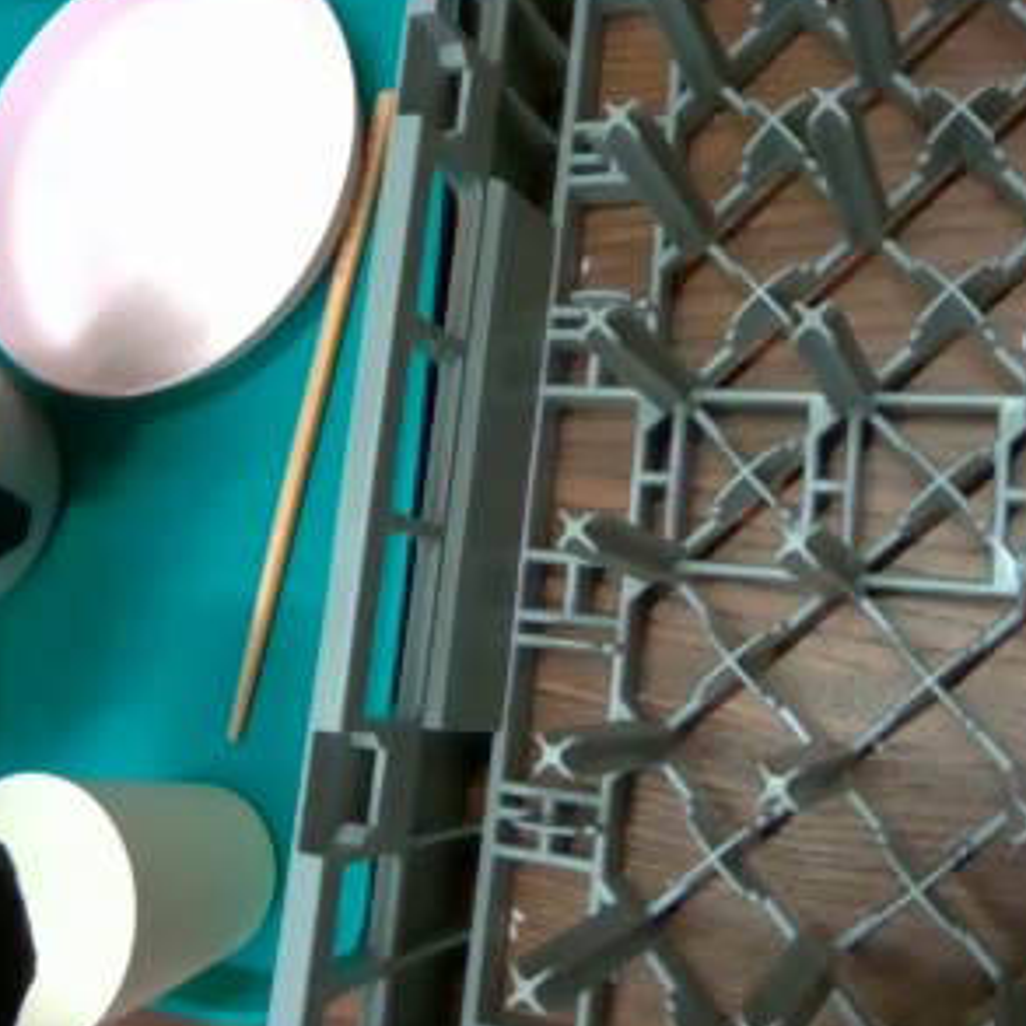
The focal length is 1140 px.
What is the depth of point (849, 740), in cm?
32.1
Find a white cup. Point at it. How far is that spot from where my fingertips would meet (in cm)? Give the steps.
Where the fingertips would meet: pixel (562, 906), depth ≈ 9.5 cm
White cup: pixel (141, 856), depth ≈ 31.3 cm
Forward = object depth − fingertip depth = 31.3 − 9.5 = 21.8 cm
Right of the fingertips ≈ -11.7 cm
Down from the fingertips ≈ 6.7 cm
Total distance = √(forward² + right² + down²) = √(21.8² + (-11.7)² + 6.7²) = 25.6 cm
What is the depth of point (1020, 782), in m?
0.300
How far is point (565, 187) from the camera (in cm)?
37.0
